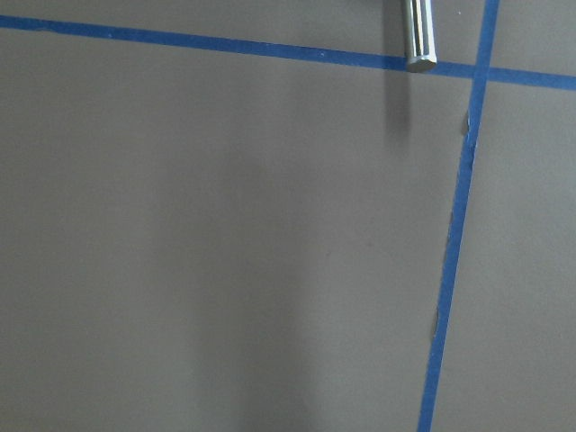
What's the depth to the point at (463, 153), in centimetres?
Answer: Roughly 31.0cm.
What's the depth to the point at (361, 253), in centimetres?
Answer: Roughly 32.0cm.
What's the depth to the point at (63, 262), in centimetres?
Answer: Roughly 34.1cm.
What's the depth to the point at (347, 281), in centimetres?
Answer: Roughly 32.2cm.
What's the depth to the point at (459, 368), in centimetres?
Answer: Roughly 31.8cm.
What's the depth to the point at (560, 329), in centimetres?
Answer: Roughly 31.0cm.
